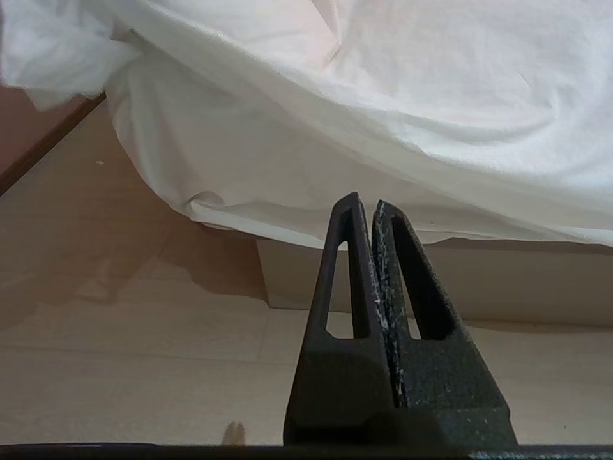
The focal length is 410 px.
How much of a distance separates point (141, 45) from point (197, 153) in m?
0.148

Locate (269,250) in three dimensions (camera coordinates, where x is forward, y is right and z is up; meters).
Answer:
(0.783, -0.068, -0.039)

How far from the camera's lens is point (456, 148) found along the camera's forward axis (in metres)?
0.444

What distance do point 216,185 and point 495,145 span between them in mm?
381

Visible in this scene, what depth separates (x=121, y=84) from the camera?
22.55 inches

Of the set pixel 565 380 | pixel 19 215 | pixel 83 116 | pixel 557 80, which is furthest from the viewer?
pixel 83 116

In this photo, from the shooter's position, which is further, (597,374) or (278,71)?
(597,374)

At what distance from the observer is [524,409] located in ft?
2.377

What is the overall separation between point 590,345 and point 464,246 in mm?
402

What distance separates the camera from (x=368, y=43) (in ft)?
1.499

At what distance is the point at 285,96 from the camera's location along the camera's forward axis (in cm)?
45.9

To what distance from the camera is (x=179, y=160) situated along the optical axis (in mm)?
617

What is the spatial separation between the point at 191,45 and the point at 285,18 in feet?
0.354

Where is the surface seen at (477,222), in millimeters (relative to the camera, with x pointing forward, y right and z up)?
(546, 236, 11)

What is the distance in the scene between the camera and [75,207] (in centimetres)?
121.3

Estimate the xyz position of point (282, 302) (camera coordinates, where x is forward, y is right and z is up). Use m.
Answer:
(0.909, -0.050, -0.159)

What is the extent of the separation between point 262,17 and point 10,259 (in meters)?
0.985

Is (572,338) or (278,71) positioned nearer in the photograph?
(278,71)

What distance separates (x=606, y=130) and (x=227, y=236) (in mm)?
854

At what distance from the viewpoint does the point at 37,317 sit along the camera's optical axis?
3.140 feet

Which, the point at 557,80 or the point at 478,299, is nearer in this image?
the point at 557,80

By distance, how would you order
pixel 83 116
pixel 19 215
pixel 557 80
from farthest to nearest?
pixel 83 116 > pixel 19 215 > pixel 557 80

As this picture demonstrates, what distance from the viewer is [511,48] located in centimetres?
41.6
